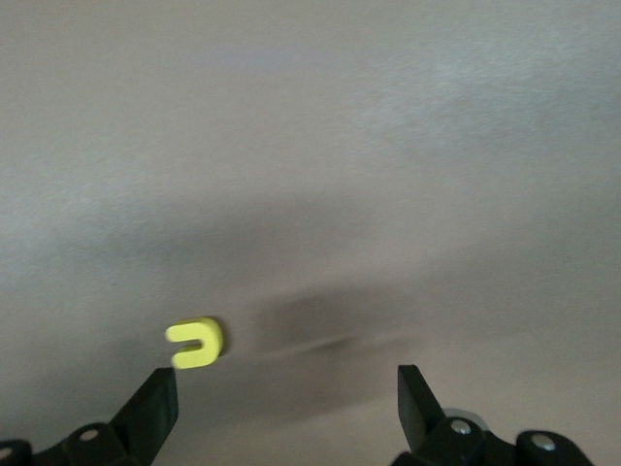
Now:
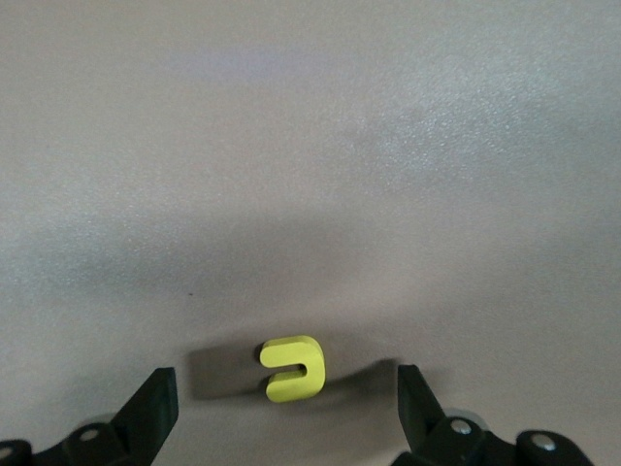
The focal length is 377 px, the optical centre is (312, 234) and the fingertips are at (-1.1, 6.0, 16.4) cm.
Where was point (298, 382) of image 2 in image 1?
[198, 353]
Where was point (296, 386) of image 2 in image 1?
[198, 356]
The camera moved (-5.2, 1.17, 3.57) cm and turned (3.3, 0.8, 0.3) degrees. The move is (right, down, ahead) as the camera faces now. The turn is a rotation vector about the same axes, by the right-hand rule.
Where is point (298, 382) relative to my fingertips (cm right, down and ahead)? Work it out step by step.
In image 1: (198, 353)
Lens distortion: small
Corrected for the turn = (198, 353) rotated by (-3.3, -0.8, -0.3) degrees = (191, 379)
Disparity in x = 191 - 298 = -107 px
Pixels from centre = 191 - 312 = -121 px
Depth = (focal length * move right - pixels from centre * move ahead) / disparity = (377 * (-5.2) - (-121) * 3.57) / (-107) = (-1960.4 - (-431.97)) / (-107) = -1528.43 / (-107) = 14.3 cm
Right of the camera = (x - centre x) * depth / focal length = (298 - 312) * 14.3 / 377 = -0.5 cm
Down from the camera = (y - centre y) * depth / focal length = (382 - 234) * 14.3 / 377 = 5.6 cm
Offset = (right, down, depth) - fingertips = (-0.5, 5.6, 14.3) - (-1.1, 6.0, 16.4) = (0.6, -0.4, -2.1) cm
Would the fingertips close on that exact spot? yes
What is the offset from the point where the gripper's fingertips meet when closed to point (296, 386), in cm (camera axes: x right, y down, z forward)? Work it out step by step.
In image 1: (198, 356)
Lens distortion: small
Corrected for the turn = (198, 356) rotated by (-3.3, -0.8, -0.3) degrees = (191, 382)
Disparity in x = 191 - 296 = -105 px
Pixels from centre = 191 - 312 = -121 px
Depth = (focal length * move right - pixels from centre * move ahead) / disparity = (377 * (-5.2) - (-121) * 3.57) / (-105) = (-1960.4 - (-431.97)) / (-105) = -1528.43 / (-105) = 14.6 cm
Right of the camera = (x - centre x) * depth / focal length = (296 - 312) * 14.6 / 377 = -0.6 cm
Down from the camera = (y - centre y) * depth / focal length = (386 - 234) * 14.6 / 377 = 5.9 cm
Offset = (right, down, depth) - fingertips = (-0.6, 5.9, 14.6) - (-1.1, 6.0, 16.4) = (0.5, -0.1, -1.8) cm
Would the fingertips close on that exact spot? yes
